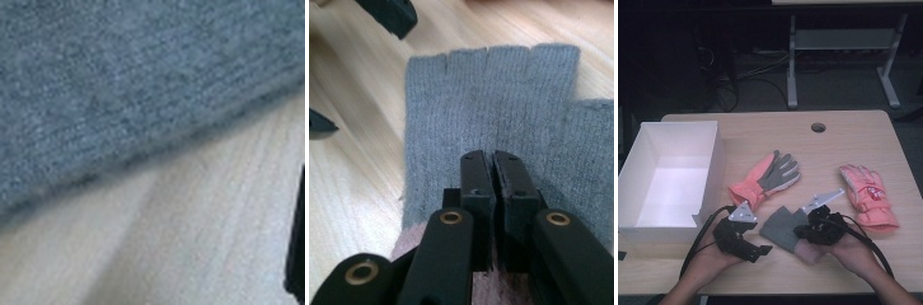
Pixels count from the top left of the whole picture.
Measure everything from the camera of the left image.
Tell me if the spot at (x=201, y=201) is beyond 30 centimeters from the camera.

no

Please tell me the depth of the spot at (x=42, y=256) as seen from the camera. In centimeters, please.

12.5

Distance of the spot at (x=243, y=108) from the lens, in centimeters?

15.6

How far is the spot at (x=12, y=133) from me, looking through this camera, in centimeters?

11.9

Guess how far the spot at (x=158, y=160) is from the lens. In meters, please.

0.144

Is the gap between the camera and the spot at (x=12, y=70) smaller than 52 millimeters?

no

